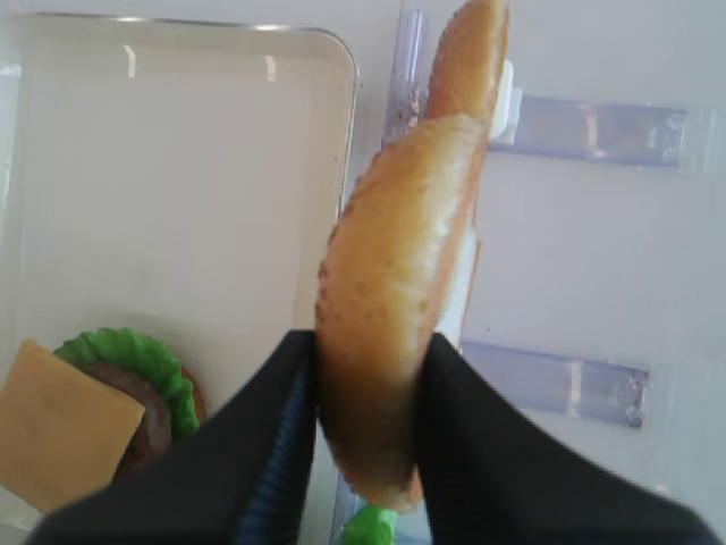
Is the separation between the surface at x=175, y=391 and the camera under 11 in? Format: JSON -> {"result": false}
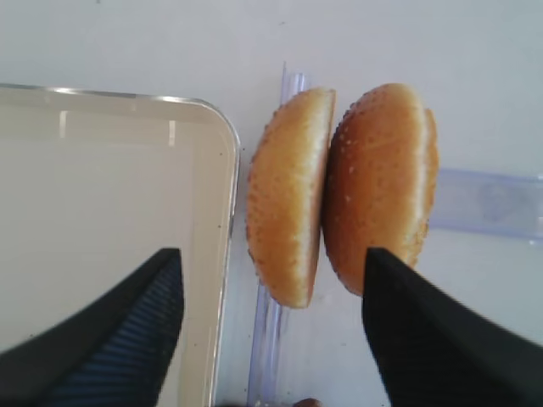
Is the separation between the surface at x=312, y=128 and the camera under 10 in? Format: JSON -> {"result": true}
